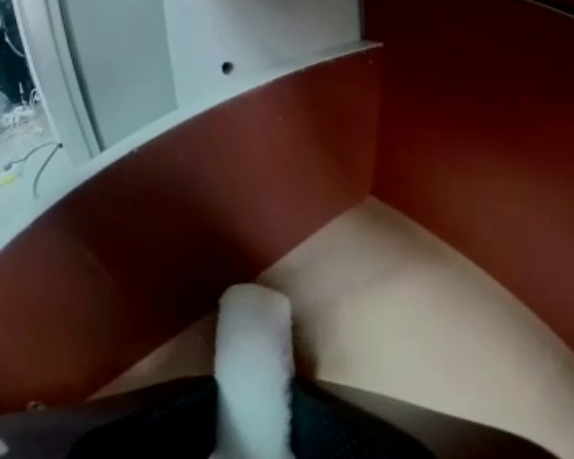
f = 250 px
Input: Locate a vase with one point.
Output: I don't see a vase.
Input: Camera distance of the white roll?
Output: 8.5 cm
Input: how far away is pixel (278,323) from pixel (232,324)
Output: 1.9 cm
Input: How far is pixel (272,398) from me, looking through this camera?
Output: 8.4 cm
